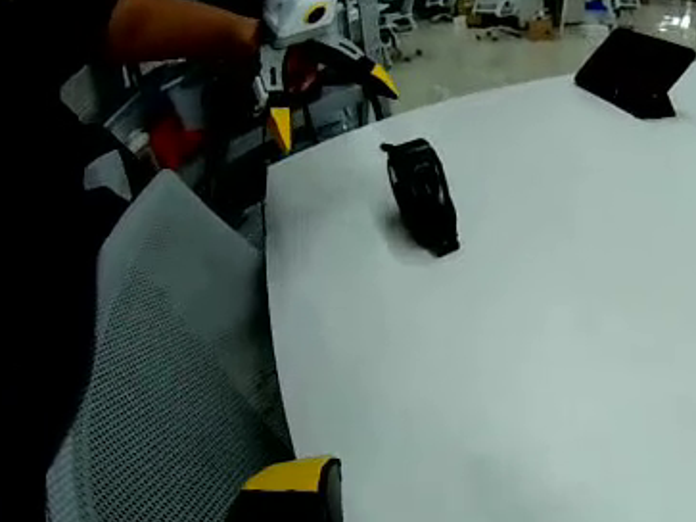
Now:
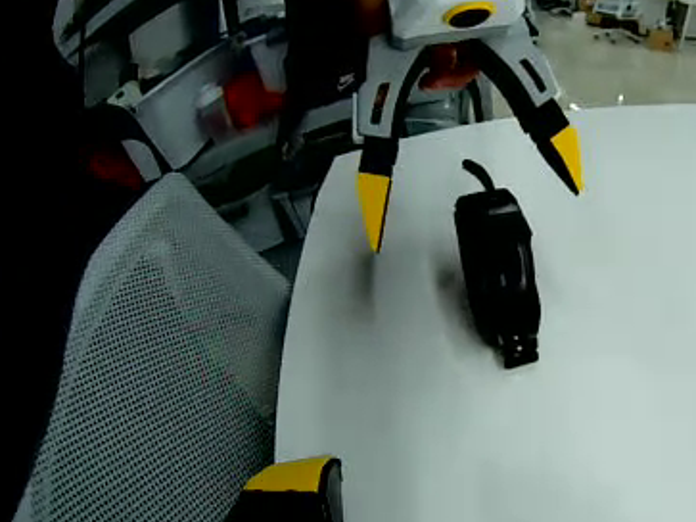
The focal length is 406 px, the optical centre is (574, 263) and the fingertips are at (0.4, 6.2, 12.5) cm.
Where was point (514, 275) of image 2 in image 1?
[434, 186]
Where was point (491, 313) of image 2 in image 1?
[422, 219]
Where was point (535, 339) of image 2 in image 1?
[455, 235]
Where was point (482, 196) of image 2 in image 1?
[402, 146]
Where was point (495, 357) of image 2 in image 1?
[429, 253]
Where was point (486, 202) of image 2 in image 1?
[405, 147]
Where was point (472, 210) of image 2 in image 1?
[403, 153]
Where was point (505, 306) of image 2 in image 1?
[430, 211]
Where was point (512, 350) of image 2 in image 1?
[441, 245]
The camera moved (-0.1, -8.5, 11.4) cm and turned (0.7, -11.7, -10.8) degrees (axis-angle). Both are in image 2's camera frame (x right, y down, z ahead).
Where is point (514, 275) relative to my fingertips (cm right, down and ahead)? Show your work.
Same point in image 1: (434, 186)
Lens distortion: small
Corrected for the turn = (434, 186) rotated by (-0.7, 11.7, 10.8) degrees = (537, 178)
Shift in y = 178 - 275 = -97 px
Pixels from centre = 178 - 263 = -85 px
Depth = (focal length * move down - pixels from centre * move ahead) / shift = (406 * (-8.5) - (-85) * 11.4) / (-97) = (-3451 - (-969)) / (-97) = -2482 / (-97) = 25.6 cm
Right of the camera = (x - centre x) * depth / focal length = (514 - 574) * 25.6 / 406 = -3.8 cm
Down from the camera = (y - centre y) * depth / focal length = (275 - 263) * 25.6 / 406 = 0.8 cm
From the fingertips = (right, down, depth) - fingertips = (-3.8, 0.8, 25.6) - (0.4, 6.2, 12.5) = (-4.2, -5.4, 13.1) cm
Between the fingers? no
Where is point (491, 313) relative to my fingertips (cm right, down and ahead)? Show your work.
Same point in image 1: (422, 219)
Lens distortion: small
Corrected for the turn = (422, 219) rotated by (-0.7, 11.7, 10.8) degrees = (520, 207)
Shift in y = 207 - 313 = -106 px
Pixels from centre = 207 - 263 = -56 px
Depth = (focal length * move down - pixels from centre * move ahead) / shift = (406 * (-8.5) - (-56) * 11.4) / (-106) = (-3451 - (-638.4)) / (-106) = -2812.6 / (-106) = 26.5 cm
Right of the camera = (x - centre x) * depth / focal length = (491 - 574) * 26.5 / 406 = -5.4 cm
Down from the camera = (y - centre y) * depth / focal length = (313 - 263) * 26.5 / 406 = 3.3 cm
From the fingertips = (right, down, depth) - fingertips = (-5.4, 3.3, 26.5) - (0.4, 6.2, 12.5) = (-5.8, -2.9, 14.0) cm
Between the fingers? no
